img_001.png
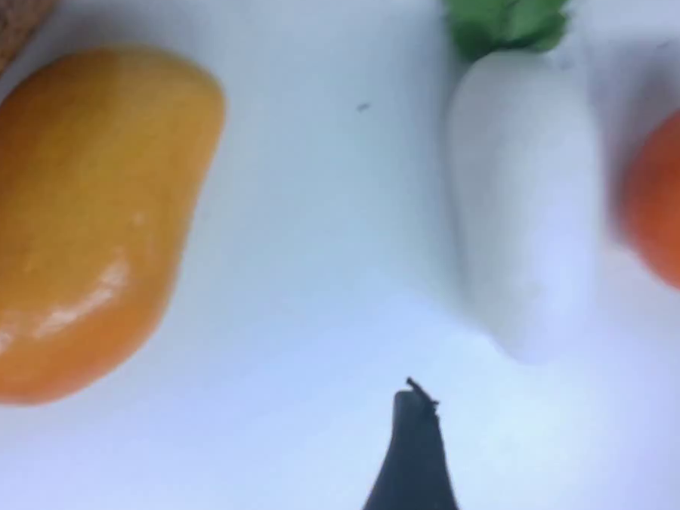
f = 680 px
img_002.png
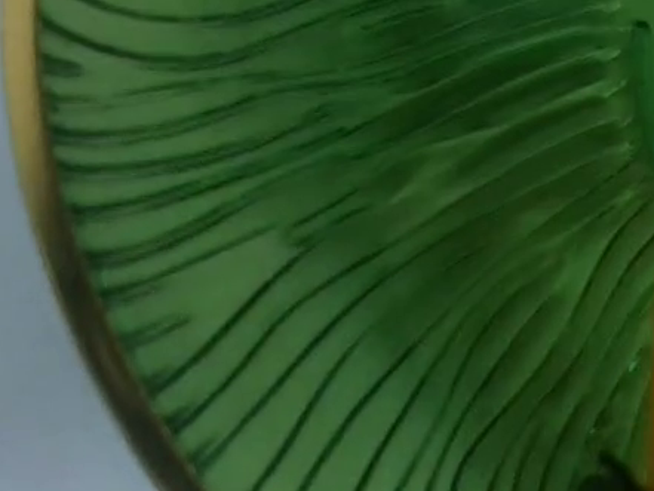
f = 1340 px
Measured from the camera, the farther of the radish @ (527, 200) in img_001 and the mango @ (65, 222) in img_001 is the radish.
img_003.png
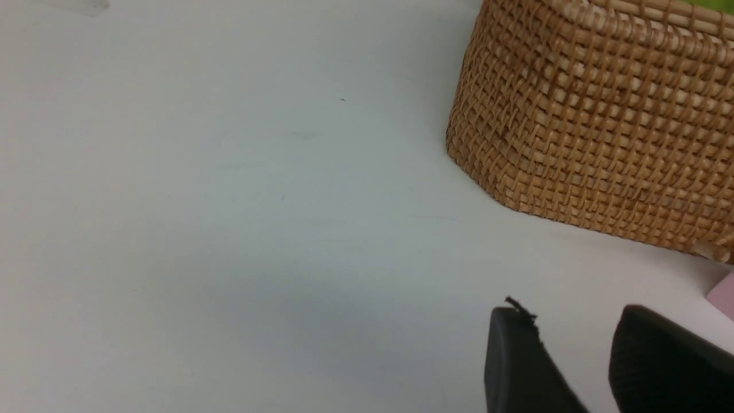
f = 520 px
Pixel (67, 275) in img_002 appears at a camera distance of 12.6 cm.
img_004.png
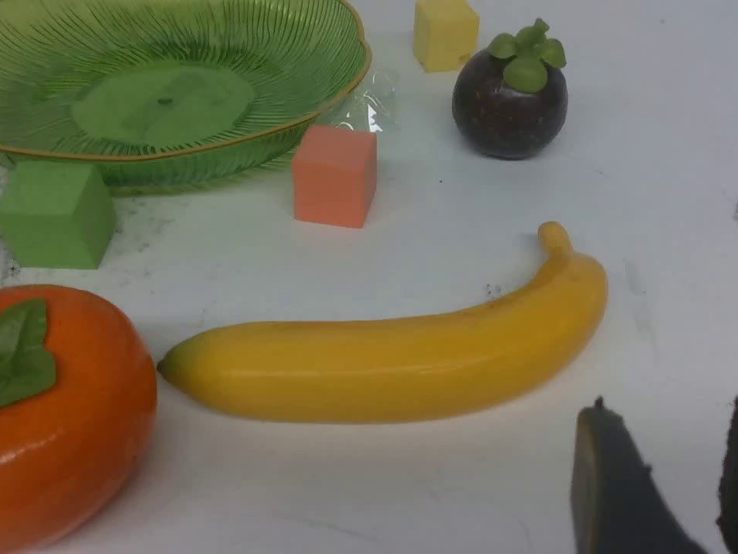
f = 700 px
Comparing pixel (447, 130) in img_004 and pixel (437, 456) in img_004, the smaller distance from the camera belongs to pixel (437, 456) in img_004.
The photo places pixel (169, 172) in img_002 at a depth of 13.3 cm.
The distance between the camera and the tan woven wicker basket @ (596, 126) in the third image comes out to 26.7 cm.
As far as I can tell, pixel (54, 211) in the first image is 18.2 cm from the camera.
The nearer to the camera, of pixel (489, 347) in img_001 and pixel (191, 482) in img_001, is pixel (191, 482) in img_001.
